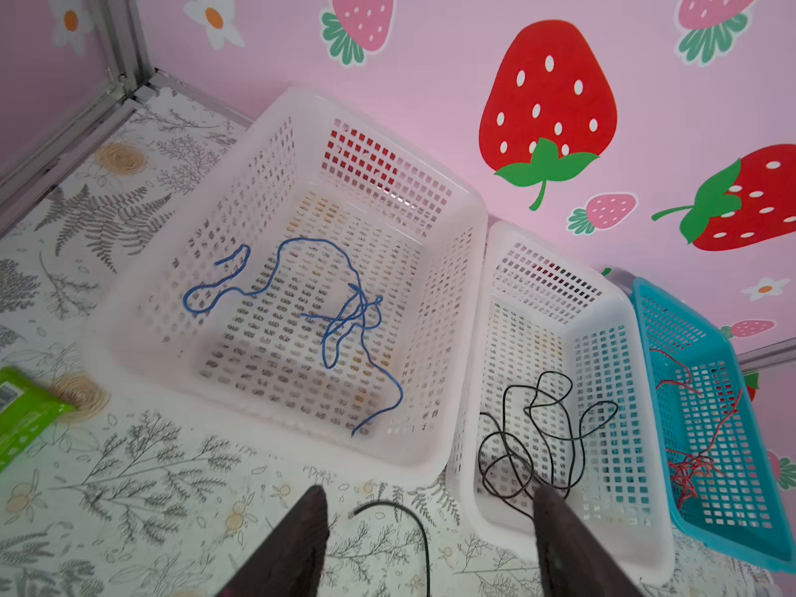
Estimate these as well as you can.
Q: how far are the fingertips from the white basket @ (315, 175), in centimeters? No need to be exact. -> About 44 cm.
